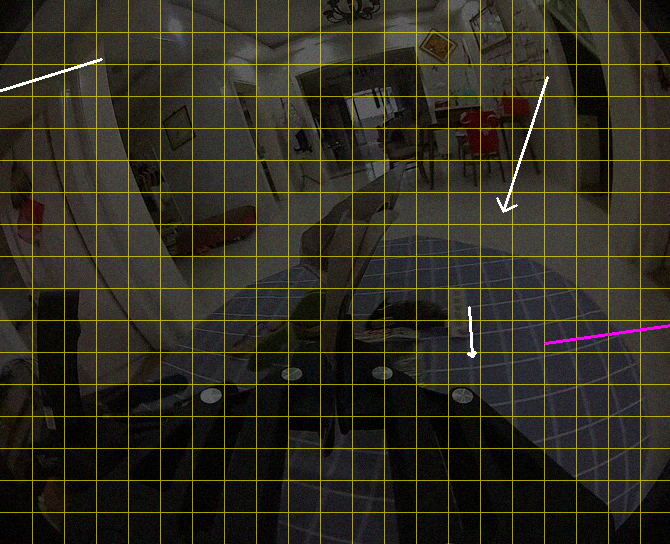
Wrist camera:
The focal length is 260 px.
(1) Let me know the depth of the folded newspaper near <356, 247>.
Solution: 0.10 metres.
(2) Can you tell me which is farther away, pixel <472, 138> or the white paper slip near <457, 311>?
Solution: Pixel <472, 138>.
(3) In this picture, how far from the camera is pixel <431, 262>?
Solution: 0.31 metres.
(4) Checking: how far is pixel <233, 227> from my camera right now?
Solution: 2.96 metres.
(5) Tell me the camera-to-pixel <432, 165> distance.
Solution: 2.48 metres.
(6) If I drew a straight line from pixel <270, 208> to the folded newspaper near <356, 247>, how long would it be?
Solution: 3.32 metres.
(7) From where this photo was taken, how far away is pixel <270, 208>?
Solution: 3.23 metres.
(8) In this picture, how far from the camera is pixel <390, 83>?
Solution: 4.08 metres.
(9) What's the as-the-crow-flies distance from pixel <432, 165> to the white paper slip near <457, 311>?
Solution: 2.64 metres.
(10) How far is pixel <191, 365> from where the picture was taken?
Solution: 0.26 metres.
